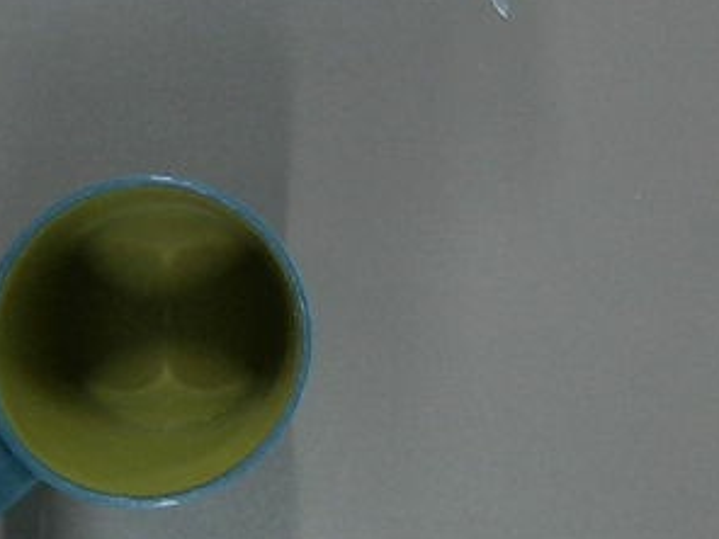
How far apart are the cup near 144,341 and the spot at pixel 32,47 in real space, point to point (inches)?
The distance of the cup near 144,341 from the spot at pixel 32,47 is about 4 in.
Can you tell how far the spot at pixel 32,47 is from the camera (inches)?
From the look of it, the spot at pixel 32,47 is 15 in from the camera.
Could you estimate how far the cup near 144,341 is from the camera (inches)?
The cup near 144,341 is at a depth of 15 in.
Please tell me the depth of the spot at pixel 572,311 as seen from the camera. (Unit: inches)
The z-distance from the camera to the spot at pixel 572,311 is 16 in.
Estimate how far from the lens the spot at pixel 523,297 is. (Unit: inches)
Measured from the camera, the spot at pixel 523,297 is 16 in away.
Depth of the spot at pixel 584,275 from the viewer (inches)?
The spot at pixel 584,275 appears at a camera distance of 16 in.
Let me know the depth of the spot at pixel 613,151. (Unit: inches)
The camera sees the spot at pixel 613,151 at a depth of 16 in.
